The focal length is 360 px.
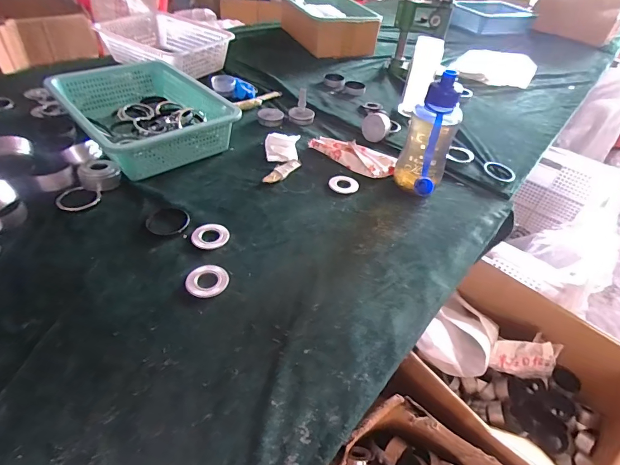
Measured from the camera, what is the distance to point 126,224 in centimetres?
59.8

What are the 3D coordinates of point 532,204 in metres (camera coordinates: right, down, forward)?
(0.956, -0.119, 1.567)

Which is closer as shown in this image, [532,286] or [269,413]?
[269,413]

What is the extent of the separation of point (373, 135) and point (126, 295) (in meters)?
0.62

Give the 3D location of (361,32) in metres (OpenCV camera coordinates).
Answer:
(0.173, -0.670, 1.219)

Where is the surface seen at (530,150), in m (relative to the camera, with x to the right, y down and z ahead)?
(0.540, -0.200, 0.890)

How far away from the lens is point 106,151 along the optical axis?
0.66 metres

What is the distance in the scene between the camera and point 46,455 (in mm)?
355

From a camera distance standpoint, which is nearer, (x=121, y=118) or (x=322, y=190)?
(x=322, y=190)

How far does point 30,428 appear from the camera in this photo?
369 millimetres

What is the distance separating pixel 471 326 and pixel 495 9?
1.64m

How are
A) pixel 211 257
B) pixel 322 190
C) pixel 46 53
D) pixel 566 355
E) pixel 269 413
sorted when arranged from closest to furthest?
pixel 269 413 < pixel 211 257 < pixel 322 190 < pixel 566 355 < pixel 46 53

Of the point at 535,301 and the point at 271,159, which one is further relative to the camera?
the point at 535,301

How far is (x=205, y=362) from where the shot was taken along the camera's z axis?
0.44 m

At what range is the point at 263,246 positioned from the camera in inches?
23.46

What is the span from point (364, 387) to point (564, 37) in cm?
193.2

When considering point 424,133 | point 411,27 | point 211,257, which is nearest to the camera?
point 211,257

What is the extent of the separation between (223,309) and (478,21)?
1724 mm

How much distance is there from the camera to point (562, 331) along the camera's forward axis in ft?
3.09

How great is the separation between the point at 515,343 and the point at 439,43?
0.76m

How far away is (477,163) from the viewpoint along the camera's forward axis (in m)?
0.80

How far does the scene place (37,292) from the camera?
1.617 ft

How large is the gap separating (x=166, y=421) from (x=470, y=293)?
91.1 cm
